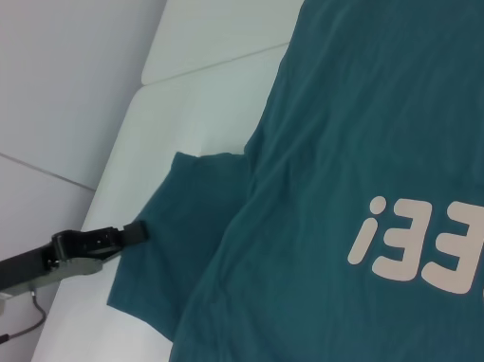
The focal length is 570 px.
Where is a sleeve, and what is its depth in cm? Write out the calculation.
Pixel: (188, 214)
Edge pixels: (135, 315), (220, 154)
Size in the image = √((220 − 135)² + (315 − 154)²) = 182 px
True size ≈ 17.7 cm
Depth = focal length × true size / size in the image = 570 × 17.7 / 182 = 55.4 cm
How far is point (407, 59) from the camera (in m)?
0.434
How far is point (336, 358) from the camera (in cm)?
38.2
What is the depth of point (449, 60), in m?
0.402
